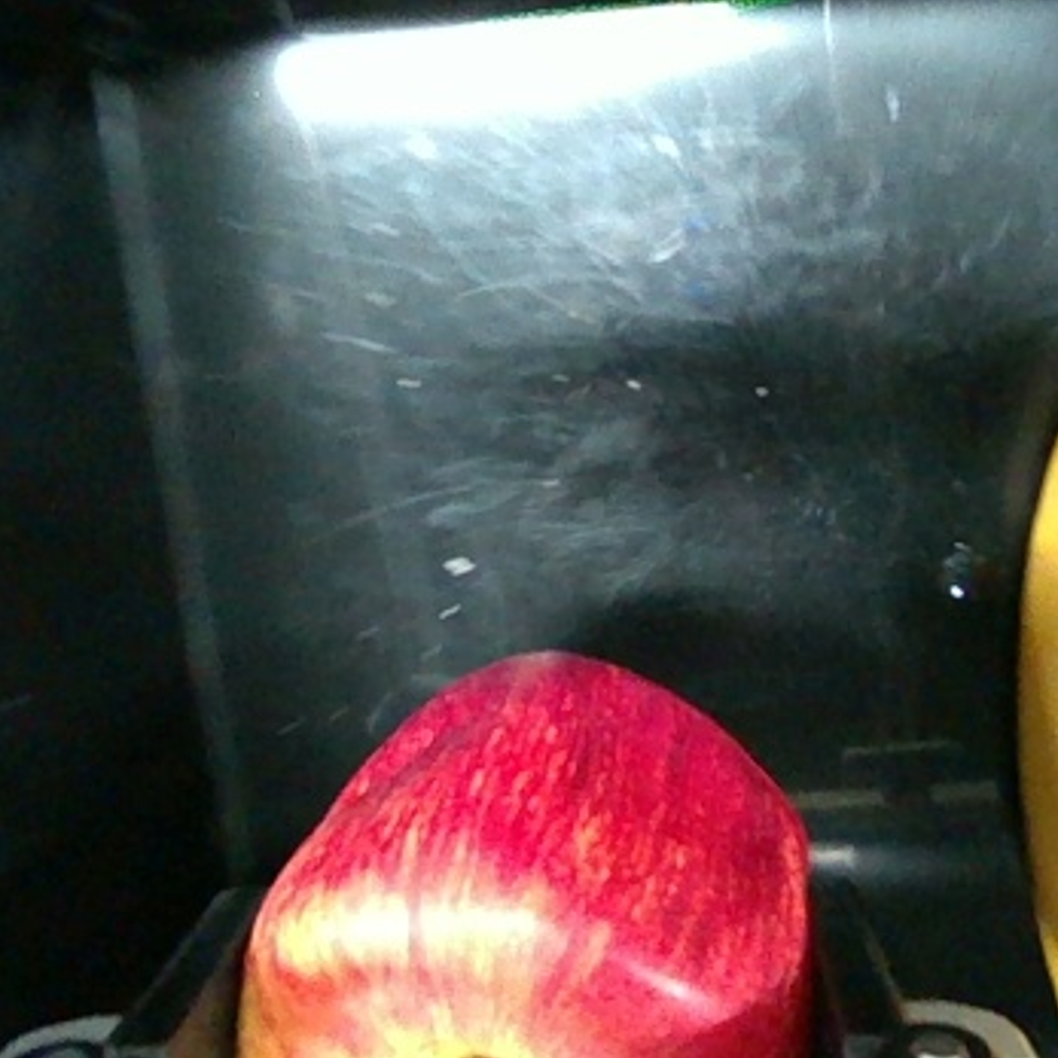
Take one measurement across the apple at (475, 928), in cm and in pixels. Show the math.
True size: about 5.8 cm
Edges: (254, 928), (806, 928)
Size in the image = 806 - 254 = 552 px
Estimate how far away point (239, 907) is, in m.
0.15
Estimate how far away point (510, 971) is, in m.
0.11
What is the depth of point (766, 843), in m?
0.13
